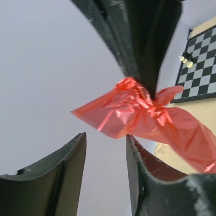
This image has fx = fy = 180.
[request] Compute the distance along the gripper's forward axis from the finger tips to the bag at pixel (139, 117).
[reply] 1.3 cm
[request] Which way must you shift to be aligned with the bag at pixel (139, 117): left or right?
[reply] right
